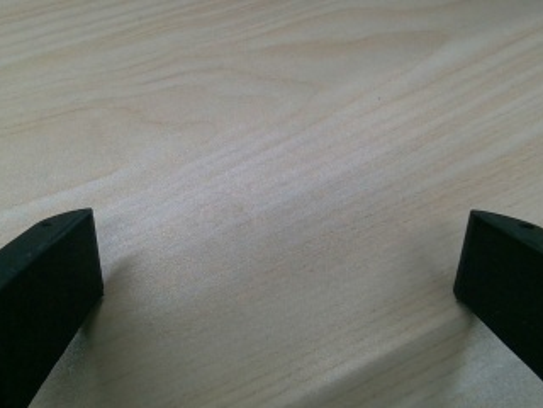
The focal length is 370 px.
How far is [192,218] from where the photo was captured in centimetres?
15.0

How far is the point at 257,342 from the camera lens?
0.13 meters

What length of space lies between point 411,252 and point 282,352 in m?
0.07

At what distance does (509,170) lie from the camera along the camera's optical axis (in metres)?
0.17

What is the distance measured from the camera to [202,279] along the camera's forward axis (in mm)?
138

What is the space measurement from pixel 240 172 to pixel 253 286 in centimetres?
5.1

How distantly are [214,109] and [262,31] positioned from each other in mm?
60

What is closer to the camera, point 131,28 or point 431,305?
point 431,305

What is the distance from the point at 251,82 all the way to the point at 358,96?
54 mm

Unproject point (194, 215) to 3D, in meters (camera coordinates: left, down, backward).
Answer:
(0.032, 0.005, -0.150)

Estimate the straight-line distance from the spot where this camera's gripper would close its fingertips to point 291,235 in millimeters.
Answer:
37

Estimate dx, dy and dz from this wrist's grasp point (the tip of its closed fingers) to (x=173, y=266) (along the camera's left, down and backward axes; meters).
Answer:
(0.039, 0.016, -0.026)

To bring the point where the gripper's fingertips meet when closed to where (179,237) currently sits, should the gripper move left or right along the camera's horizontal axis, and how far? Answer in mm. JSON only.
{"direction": "left", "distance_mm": 38}

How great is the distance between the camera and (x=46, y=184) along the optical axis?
0.15 meters

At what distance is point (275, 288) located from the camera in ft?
0.46

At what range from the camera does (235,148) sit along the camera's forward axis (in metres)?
0.17

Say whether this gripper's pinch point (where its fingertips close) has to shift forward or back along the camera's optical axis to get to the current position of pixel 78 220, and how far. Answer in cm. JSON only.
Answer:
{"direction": "back", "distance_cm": 2.6}

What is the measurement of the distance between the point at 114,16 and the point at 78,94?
0.06 m

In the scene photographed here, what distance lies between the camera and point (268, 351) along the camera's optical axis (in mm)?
128

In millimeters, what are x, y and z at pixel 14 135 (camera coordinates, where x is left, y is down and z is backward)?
(120, -32, -162)

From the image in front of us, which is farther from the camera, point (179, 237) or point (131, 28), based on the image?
point (131, 28)

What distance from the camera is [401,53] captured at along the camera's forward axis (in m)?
0.20

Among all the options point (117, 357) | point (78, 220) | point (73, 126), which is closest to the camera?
point (78, 220)

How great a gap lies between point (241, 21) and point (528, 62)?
0.510 feet

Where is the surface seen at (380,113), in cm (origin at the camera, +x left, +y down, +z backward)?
(-5.3, -4.4, -18.3)

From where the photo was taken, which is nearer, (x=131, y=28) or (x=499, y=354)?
(x=499, y=354)

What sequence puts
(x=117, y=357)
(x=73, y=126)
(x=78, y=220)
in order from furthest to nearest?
(x=73, y=126)
(x=117, y=357)
(x=78, y=220)
